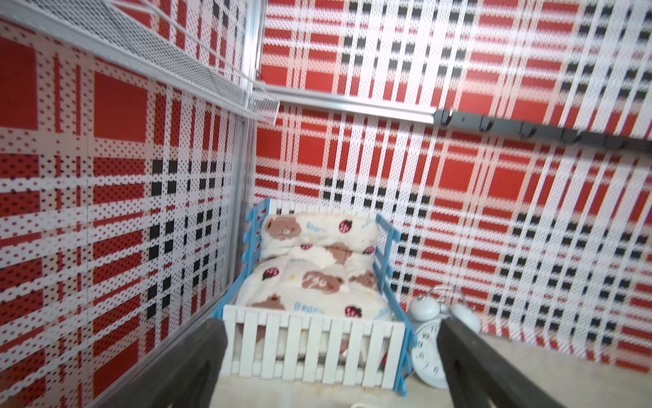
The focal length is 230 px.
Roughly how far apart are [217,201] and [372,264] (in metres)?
0.39

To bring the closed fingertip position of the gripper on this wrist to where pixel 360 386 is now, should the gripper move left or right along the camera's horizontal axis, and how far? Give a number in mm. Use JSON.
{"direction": "right", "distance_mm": 48}

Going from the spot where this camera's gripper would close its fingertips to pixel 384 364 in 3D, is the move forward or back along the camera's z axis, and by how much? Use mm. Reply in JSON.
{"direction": "forward", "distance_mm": 261}

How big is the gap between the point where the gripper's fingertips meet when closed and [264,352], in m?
0.31

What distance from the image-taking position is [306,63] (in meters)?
0.54

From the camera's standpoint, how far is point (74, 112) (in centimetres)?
24.5

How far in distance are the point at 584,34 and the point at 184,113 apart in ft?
2.56

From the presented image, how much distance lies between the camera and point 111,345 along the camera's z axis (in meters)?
0.33

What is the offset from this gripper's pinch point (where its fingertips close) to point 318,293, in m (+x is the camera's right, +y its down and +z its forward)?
(-0.019, 0.104, 0.317)

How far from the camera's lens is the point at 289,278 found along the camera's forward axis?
1.445ft

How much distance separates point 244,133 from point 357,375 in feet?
1.71

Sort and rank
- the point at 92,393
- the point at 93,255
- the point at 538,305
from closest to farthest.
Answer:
the point at 93,255, the point at 92,393, the point at 538,305

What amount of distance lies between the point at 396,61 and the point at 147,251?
595mm

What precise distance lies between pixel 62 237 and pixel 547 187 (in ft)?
2.80

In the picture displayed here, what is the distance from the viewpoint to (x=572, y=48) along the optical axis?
0.47 meters

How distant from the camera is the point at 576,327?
56.3 cm

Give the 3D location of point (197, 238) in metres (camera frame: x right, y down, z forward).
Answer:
(-0.275, 0.072, 0.479)

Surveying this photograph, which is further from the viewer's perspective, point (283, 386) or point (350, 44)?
point (350, 44)

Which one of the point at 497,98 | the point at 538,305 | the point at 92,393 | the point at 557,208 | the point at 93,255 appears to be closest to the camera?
the point at 93,255

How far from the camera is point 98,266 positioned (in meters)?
0.30

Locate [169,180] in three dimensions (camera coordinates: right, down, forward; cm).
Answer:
(-27.0, -3.4, 38.7)

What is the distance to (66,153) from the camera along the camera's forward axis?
24.6 cm

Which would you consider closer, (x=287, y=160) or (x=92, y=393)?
(x=92, y=393)

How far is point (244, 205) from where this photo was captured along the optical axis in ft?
1.93

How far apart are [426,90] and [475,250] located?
38.9 cm

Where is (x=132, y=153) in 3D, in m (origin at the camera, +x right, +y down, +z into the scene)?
(-0.271, -0.062, 0.314)
